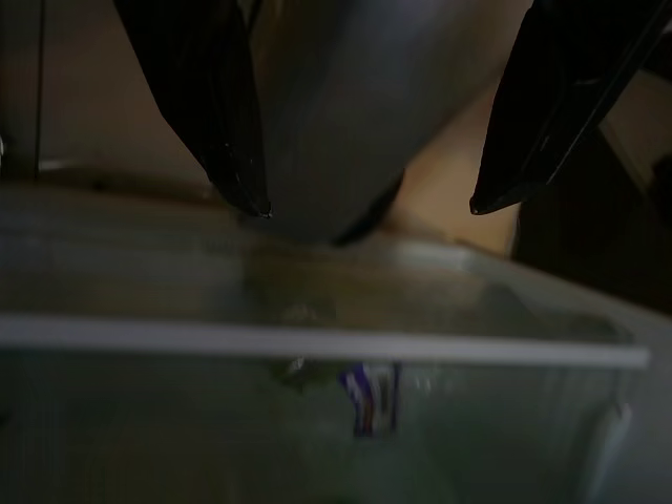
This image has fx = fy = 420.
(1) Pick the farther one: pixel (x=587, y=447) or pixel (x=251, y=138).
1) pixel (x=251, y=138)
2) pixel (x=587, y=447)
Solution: 2)
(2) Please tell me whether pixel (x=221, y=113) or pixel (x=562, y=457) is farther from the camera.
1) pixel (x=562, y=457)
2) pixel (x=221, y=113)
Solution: 1)
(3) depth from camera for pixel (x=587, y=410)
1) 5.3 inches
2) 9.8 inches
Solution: 2)
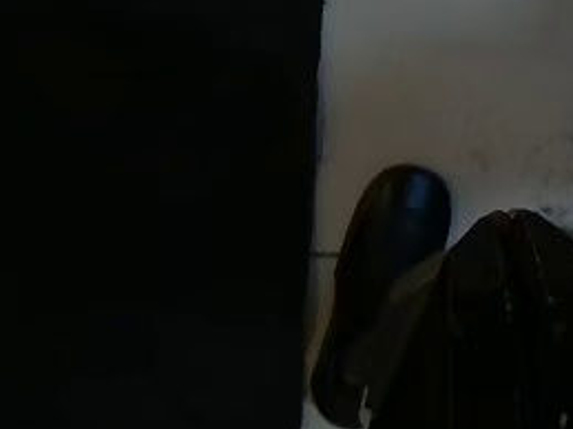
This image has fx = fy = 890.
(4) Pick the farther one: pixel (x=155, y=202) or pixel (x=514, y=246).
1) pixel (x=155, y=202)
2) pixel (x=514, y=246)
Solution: 1)
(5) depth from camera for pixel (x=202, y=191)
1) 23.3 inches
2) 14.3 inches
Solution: 1)
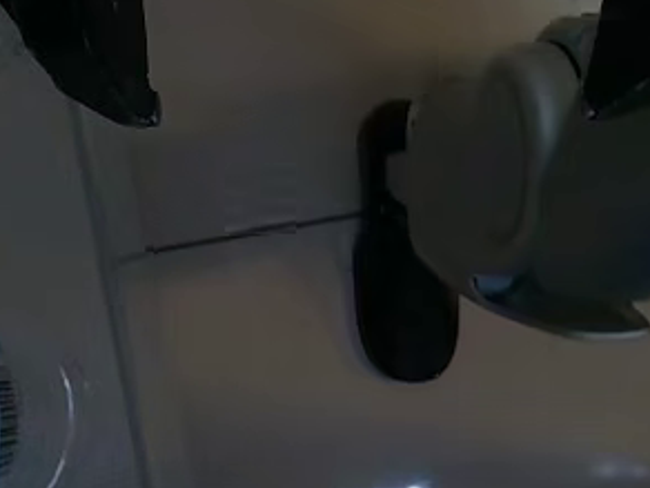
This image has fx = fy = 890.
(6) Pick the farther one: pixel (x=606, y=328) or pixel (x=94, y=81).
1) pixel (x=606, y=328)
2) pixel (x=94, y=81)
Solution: 1)
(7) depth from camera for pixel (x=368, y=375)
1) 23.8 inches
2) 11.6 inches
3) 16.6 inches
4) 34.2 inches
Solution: 1)
